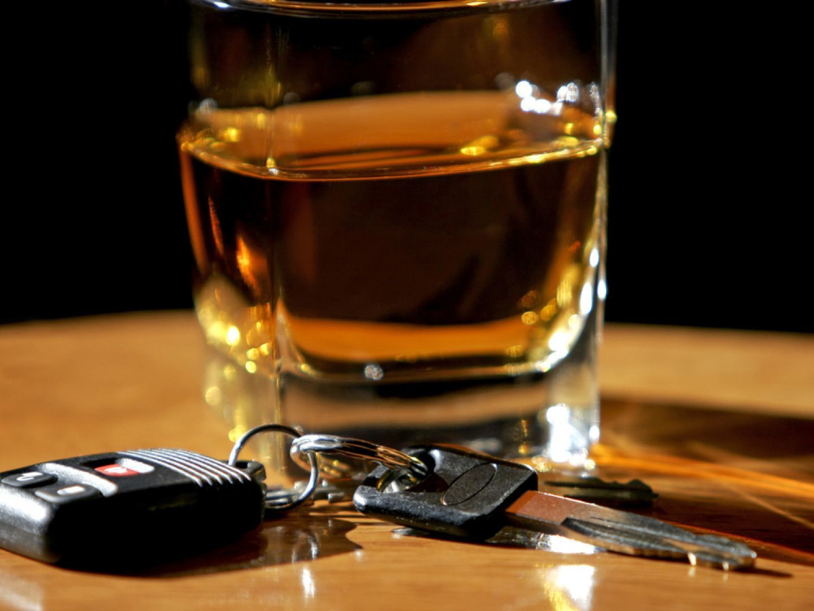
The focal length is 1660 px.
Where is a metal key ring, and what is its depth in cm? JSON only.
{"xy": [359, 452], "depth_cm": 30.0}
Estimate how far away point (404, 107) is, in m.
0.375
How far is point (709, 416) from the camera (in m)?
0.376
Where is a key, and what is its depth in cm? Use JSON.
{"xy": [519, 504], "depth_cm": 28.8}
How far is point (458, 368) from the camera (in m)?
0.333
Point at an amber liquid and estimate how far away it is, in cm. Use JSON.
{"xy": [392, 239], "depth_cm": 32.7}
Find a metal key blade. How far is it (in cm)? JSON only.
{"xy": [624, 530], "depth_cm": 28.0}
